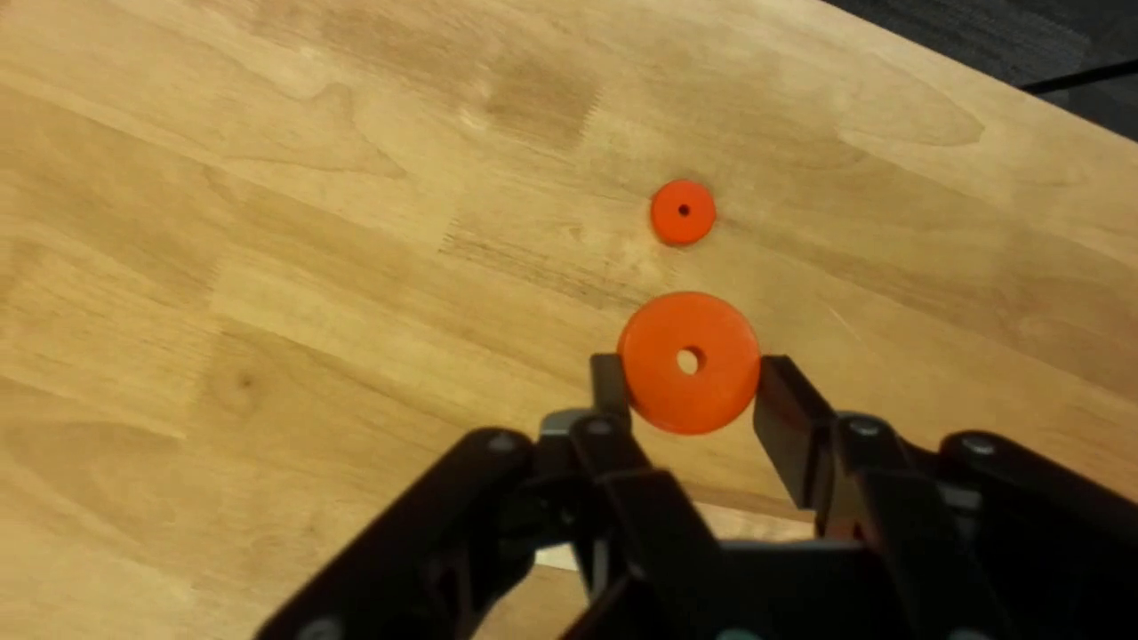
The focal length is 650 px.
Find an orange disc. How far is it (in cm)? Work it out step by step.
Position in the image: (689, 403)
Edge pixels: (673, 294), (710, 431)
Apparent span = sqrt((710 - 673)^2 + (431 - 294)^2) = 142 px
Real span ≈ 3.5 cm
Depth = focal length * real span / apparent span = 650 * 3.5 / 142 = 16.0 cm
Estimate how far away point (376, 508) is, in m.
0.383
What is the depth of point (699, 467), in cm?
39.6
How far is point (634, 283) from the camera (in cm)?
38.7
